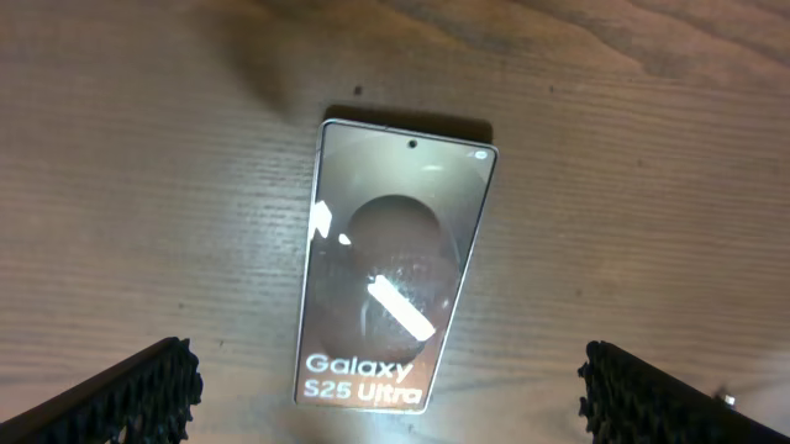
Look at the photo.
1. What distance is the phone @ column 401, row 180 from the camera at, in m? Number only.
0.175
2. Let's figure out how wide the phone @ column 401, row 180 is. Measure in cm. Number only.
7.7
